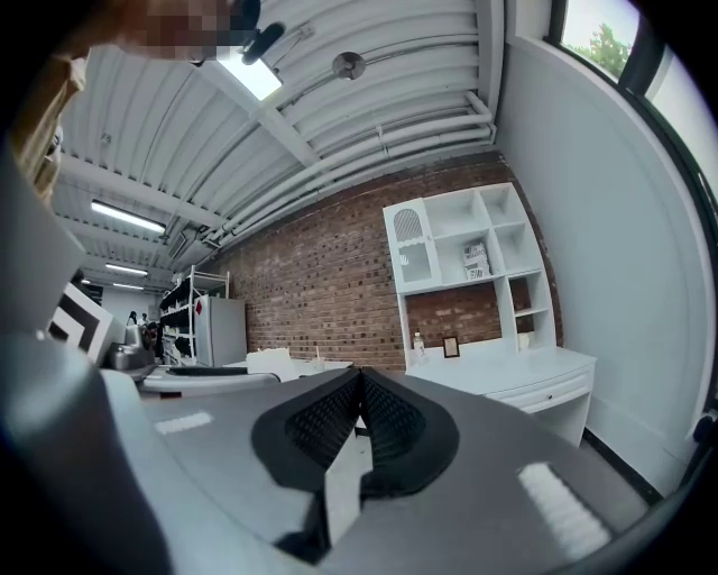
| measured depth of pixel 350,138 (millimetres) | 1402 |
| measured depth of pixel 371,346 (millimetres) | 1394 |
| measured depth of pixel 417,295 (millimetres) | 1303 |
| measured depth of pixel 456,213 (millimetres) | 1184 |
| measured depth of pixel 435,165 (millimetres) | 1357 |
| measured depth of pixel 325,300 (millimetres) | 1624 |
